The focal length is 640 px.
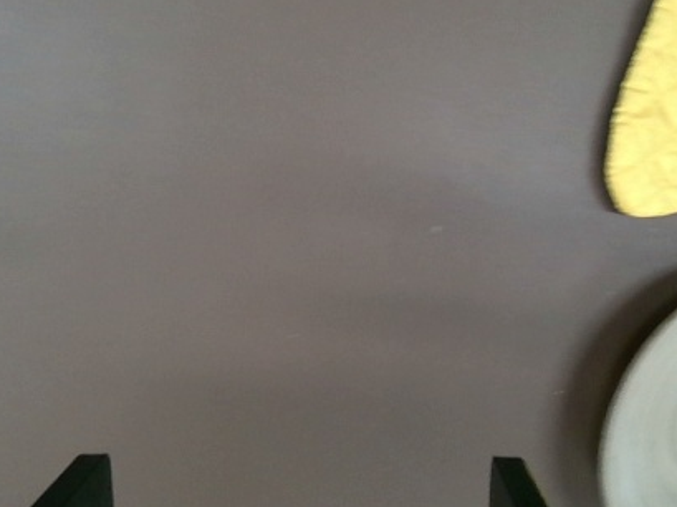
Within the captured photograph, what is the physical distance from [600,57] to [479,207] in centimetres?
15.4

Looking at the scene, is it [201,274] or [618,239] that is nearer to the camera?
[201,274]

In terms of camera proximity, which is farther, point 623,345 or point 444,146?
point 623,345

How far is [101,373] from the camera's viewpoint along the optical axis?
484 millimetres

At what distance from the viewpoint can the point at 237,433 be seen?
1.686ft

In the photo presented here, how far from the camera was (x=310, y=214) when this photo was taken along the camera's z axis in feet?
1.609

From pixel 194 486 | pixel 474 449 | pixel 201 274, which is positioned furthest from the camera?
pixel 474 449

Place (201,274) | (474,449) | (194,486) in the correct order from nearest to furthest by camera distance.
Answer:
(201,274) → (194,486) → (474,449)

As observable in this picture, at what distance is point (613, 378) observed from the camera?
0.570 meters

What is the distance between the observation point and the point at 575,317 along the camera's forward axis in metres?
0.551

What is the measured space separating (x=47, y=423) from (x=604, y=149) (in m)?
0.491

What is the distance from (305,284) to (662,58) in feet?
1.096

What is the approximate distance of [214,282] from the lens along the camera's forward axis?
48.7cm

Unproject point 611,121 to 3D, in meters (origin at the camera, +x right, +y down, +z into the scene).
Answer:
(0.223, -0.107, 0.521)

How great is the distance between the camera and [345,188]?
1.614ft

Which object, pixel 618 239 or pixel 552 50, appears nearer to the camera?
pixel 552 50

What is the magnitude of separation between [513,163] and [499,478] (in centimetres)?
40.9

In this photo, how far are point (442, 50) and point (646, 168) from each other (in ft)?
0.633

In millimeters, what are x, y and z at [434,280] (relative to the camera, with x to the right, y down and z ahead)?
(78, 22, 520)

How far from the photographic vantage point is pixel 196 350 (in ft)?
1.620

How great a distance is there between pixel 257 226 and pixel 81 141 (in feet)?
0.449

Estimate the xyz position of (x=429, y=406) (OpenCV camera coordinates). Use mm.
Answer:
(77, 129, 541)

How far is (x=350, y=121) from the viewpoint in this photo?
483 millimetres
